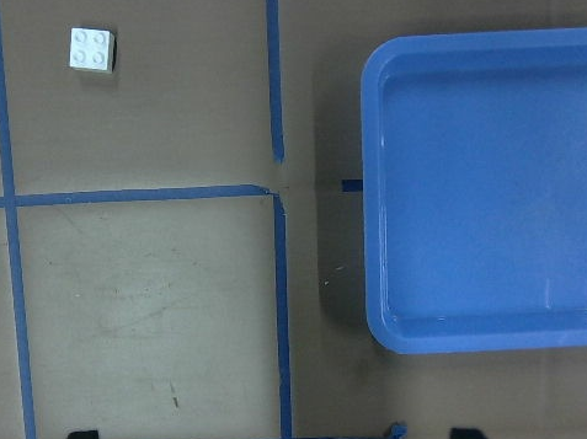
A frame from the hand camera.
Would moving the gripper 60 cm in its pointing direction leave it still before the tray near 494,133? Answer yes or no.
=> No.
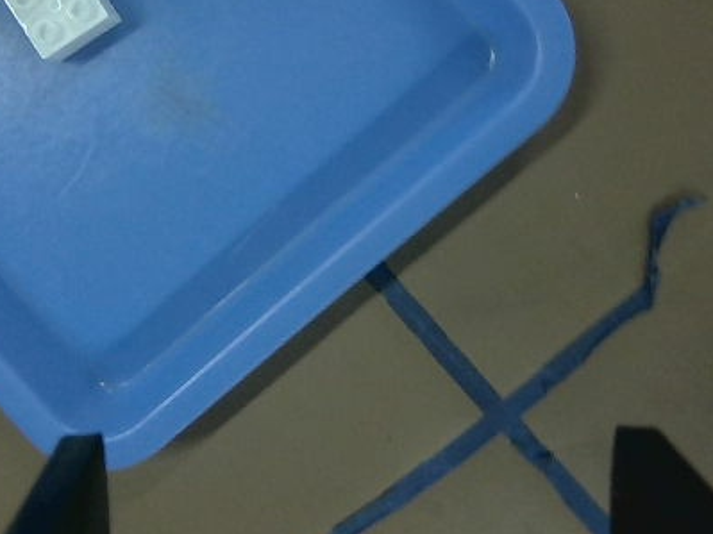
Would moving the gripper 42 cm in its pointing direction leave it still before the tray near 113,225? Answer yes or no.
=> No.
